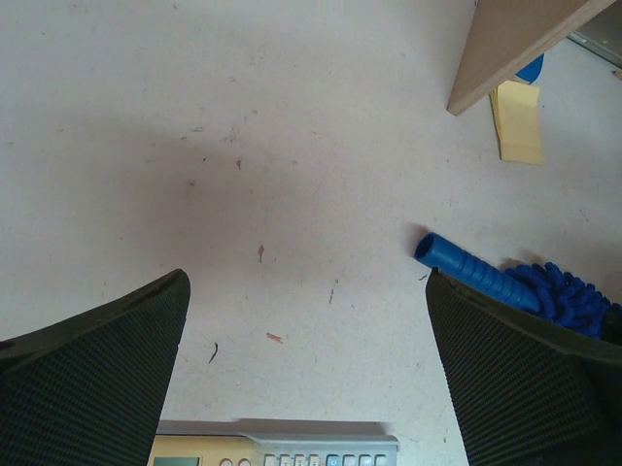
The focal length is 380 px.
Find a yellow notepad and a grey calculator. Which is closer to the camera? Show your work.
Yellow notepad: at (515, 121), depth: about 34.8 cm
Grey calculator: at (282, 449), depth: about 21.5 cm
Depths: 21.5 < 34.8
Closer: grey calculator
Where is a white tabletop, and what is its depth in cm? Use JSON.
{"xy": [292, 146], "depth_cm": 27.5}
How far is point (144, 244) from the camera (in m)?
0.23
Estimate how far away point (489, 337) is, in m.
0.10
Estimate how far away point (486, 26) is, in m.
0.33
